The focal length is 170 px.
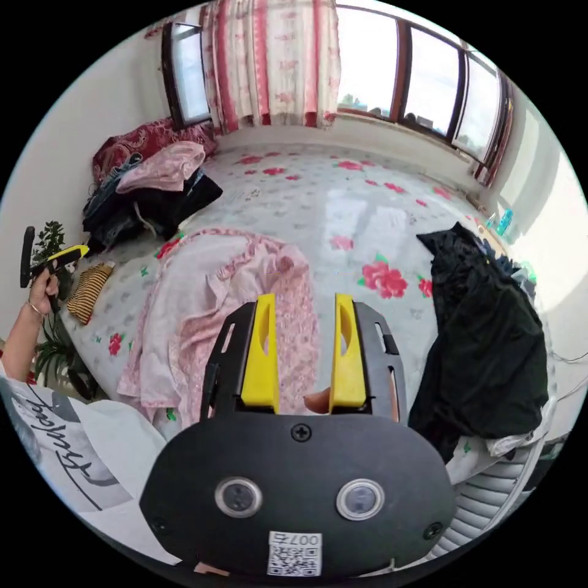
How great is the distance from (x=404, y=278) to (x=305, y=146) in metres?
1.404

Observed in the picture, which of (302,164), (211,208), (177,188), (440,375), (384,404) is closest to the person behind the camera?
(384,404)

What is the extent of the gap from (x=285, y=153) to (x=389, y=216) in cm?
99.2

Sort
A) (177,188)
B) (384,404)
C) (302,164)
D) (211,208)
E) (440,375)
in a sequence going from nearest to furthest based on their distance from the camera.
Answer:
1. (384,404)
2. (440,375)
3. (177,188)
4. (211,208)
5. (302,164)

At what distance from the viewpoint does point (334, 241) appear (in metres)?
0.485

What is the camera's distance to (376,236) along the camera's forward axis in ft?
1.643

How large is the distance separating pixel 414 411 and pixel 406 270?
1.197ft

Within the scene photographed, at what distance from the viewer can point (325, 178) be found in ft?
2.444

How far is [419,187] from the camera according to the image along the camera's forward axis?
0.791 m

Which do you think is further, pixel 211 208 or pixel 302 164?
pixel 302 164

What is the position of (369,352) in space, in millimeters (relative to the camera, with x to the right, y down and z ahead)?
(36, 25, 73)

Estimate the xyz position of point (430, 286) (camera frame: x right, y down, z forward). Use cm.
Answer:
(39.9, -3.7, 40.2)

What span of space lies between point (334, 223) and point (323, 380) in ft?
1.549

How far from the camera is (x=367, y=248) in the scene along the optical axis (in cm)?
46.9

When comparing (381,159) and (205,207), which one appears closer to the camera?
(205,207)

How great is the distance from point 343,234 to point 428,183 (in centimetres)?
116.5

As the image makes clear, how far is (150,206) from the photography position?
0.442 meters

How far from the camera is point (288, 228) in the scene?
20.44 inches

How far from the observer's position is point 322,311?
1.209ft

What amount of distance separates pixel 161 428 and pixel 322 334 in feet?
1.294

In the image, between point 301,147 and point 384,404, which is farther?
point 301,147

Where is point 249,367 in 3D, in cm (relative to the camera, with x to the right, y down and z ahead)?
(-1.9, 3.0, 7.0)

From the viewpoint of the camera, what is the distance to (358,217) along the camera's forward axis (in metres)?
0.555
